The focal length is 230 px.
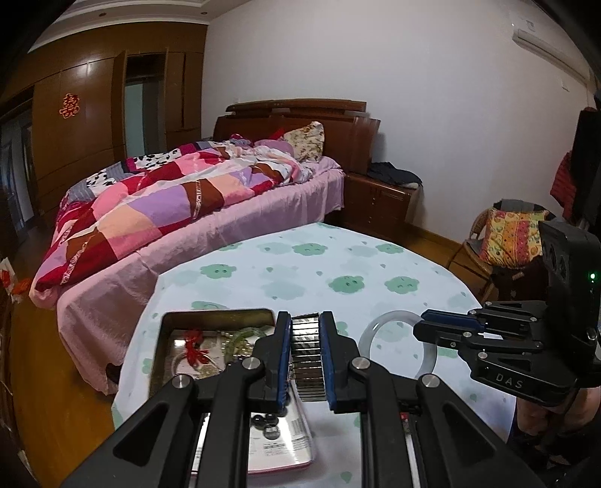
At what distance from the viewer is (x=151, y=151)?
2.741m

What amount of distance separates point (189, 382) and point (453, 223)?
2.074 meters

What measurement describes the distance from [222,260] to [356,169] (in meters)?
1.567

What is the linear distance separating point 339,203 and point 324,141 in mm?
569

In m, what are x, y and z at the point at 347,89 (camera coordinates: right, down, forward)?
(0.395, -1.500, 1.625)

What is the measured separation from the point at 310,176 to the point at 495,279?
1251 mm

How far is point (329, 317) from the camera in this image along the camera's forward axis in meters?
0.116

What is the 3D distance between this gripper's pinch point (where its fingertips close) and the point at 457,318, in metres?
0.132

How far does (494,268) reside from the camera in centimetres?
79.7

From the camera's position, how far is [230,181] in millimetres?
1094

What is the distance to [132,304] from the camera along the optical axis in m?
0.652

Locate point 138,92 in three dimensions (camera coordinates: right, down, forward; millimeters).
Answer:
(-2628, -2644, 2224)

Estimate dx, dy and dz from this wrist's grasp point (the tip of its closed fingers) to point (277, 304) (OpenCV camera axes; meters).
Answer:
(-0.039, 0.036, 0.227)

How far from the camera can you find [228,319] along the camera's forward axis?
11.19 inches

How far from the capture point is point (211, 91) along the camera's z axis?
250.6cm

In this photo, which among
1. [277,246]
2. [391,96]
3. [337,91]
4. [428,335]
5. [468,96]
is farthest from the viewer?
[337,91]

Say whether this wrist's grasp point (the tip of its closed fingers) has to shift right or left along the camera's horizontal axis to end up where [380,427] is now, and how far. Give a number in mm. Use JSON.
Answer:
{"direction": "right", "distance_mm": 21}

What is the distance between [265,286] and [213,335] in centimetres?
12.8

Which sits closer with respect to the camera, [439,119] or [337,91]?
[439,119]

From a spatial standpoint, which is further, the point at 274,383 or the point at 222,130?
the point at 222,130

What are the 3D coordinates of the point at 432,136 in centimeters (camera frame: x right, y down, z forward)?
(102.5, -96.4, 143.1)

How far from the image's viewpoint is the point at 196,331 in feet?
0.905

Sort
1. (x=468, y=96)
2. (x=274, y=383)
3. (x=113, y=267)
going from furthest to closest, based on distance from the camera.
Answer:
(x=468, y=96), (x=113, y=267), (x=274, y=383)

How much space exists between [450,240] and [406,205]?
64.5 centimetres

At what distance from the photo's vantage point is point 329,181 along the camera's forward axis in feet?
5.079

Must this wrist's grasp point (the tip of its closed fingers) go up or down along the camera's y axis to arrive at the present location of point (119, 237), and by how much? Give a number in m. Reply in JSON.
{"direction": "up", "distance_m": 0.113}
